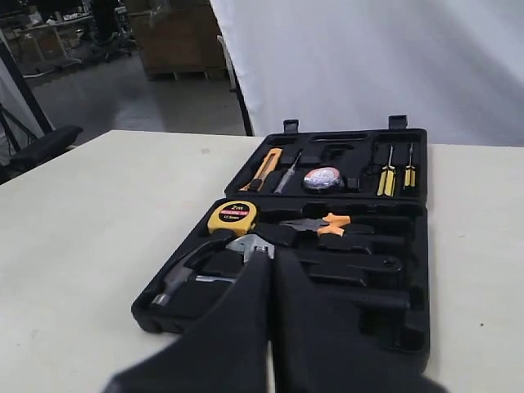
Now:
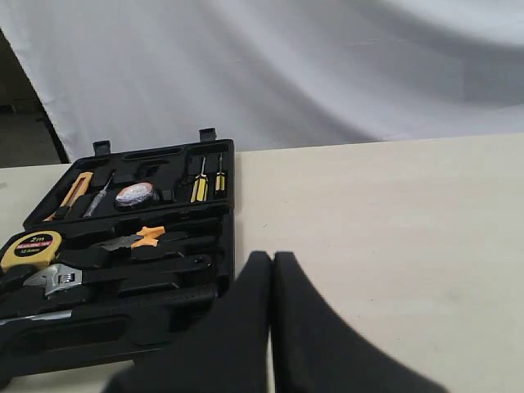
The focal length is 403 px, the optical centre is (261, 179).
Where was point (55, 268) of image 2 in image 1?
[251, 237]
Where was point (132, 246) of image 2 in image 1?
[318, 230]
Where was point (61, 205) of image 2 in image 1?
[255, 177]
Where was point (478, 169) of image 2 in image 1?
out of view
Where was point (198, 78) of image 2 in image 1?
[388, 56]
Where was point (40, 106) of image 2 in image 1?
[235, 78]
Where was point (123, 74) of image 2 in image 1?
[312, 50]
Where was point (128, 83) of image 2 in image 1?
[316, 60]
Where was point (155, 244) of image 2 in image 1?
[341, 234]
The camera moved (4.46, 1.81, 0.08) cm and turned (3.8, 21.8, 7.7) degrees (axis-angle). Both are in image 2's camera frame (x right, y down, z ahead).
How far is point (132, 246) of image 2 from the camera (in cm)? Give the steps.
In image 1: (318, 230)
Lens distortion: small
Without the rotation = (318, 230) rotated by (-3.8, -21.8, -7.7) degrees = (171, 261)
Shift in x = 171 - 132 = 39 px
Pixels from centre = 171 - 261 = -90 px
Depth = (focal length * move right - pixels from centre * move ahead) / shift = (403 * 4.46 - (-90) * 0.08) / 39 = (1797.38 - (-7.2)) / 39 = 1804.58 / 39 = 46.3 cm
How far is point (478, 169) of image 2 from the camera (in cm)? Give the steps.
In image 1: out of view, so can't triangulate
Estimated depth ~ 55.7 cm
